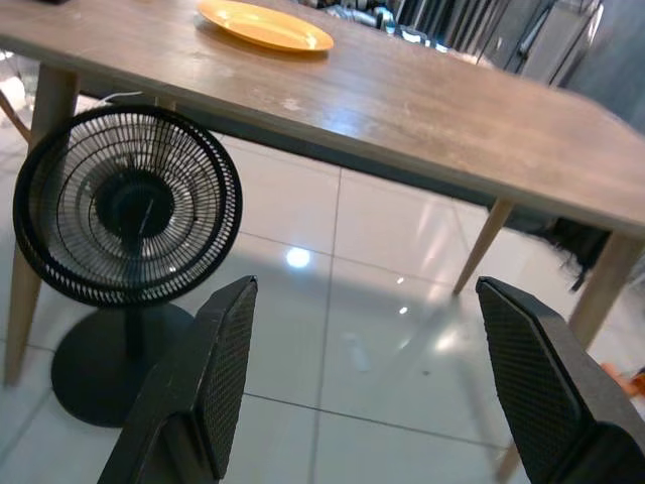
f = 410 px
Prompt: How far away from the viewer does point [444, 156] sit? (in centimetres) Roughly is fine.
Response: 44 centimeters

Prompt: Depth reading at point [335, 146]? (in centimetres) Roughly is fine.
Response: 42 centimeters

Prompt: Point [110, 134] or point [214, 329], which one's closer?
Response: point [214, 329]

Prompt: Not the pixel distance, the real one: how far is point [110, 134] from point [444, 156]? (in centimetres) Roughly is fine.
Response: 43 centimeters

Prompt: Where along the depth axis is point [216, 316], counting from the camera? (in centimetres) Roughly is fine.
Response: 9 centimeters

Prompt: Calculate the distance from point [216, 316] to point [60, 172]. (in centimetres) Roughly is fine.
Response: 56 centimeters

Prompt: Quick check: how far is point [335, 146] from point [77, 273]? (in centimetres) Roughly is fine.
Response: 42 centimeters

